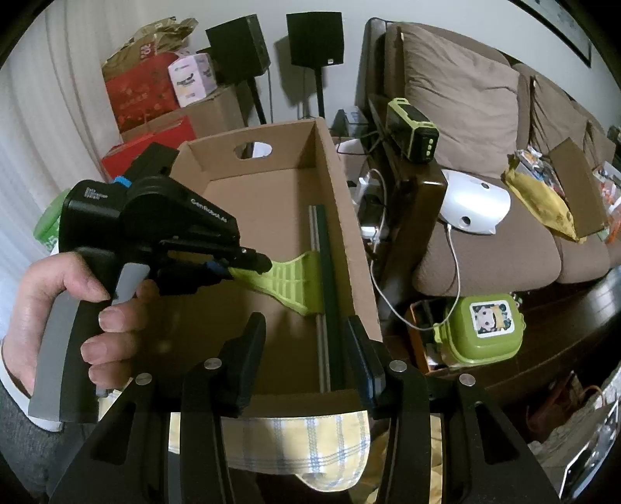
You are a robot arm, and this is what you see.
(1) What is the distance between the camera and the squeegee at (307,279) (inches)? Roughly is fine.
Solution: 9 in
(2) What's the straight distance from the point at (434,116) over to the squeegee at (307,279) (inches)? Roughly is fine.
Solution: 25 in
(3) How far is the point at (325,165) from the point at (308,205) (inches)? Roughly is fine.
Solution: 3 in
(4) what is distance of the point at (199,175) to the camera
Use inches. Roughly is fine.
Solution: 13 in
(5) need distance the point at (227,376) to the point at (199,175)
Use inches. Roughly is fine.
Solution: 14 in
